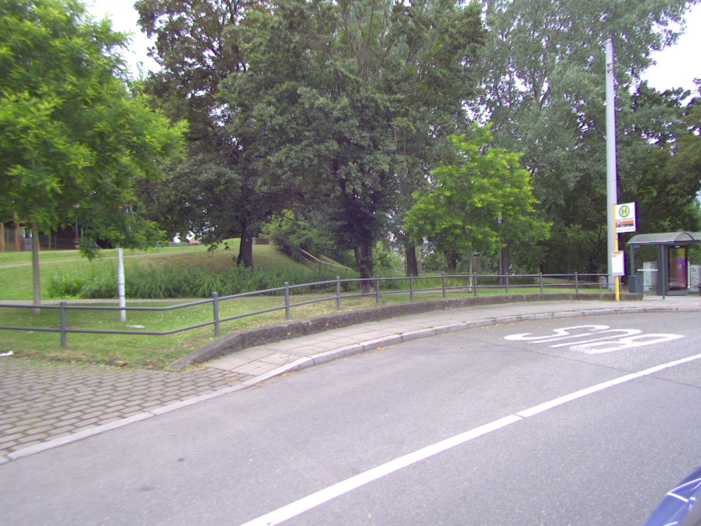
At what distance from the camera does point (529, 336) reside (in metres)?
9.56

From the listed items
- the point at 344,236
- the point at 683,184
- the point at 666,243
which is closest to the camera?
the point at 344,236

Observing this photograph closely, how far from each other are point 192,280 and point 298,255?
15.7 m

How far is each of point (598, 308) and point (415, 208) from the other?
8.31 m

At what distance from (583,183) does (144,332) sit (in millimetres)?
31820

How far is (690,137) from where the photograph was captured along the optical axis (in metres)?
26.4

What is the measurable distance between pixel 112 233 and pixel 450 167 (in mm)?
13538

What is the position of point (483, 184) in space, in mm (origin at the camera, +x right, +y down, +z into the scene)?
(5289, -3041, 19019)

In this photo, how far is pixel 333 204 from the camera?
13847 millimetres

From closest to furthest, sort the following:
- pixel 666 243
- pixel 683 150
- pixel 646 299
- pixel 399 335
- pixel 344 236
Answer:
pixel 399 335 → pixel 344 236 → pixel 646 299 → pixel 666 243 → pixel 683 150

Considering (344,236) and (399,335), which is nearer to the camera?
(399,335)

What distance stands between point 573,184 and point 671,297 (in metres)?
14.6

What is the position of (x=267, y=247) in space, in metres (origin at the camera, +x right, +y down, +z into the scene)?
(-6.21, -1.09, 33.95)

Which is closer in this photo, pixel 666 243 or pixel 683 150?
pixel 666 243

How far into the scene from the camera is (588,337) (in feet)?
31.5

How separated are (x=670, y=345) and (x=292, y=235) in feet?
91.2

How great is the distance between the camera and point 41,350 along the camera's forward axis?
6627 mm

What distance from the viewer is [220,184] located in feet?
67.2

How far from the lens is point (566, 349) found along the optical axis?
8.18 m

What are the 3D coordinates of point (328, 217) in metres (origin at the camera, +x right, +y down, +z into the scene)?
(-0.66, -1.26, 13.37)

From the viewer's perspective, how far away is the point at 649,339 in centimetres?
934

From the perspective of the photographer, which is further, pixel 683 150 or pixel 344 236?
pixel 683 150

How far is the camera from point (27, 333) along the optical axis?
780 centimetres
